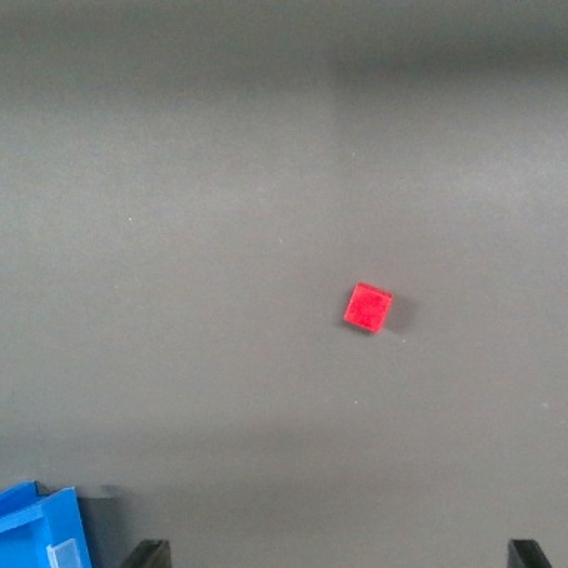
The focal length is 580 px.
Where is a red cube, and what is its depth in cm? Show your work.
Position in the image: (370, 303)
Edge pixels: (361, 326), (375, 289)
Apparent span = √((375 - 361)² + (326 - 289)²) = 40 px
Physical span ≈ 3.8 cm
Depth = focal length · physical span / apparent span = 580 · 3.8 / 40 = 55.1 cm
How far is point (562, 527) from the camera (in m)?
0.591
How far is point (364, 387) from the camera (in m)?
0.581
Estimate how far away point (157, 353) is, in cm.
59.2
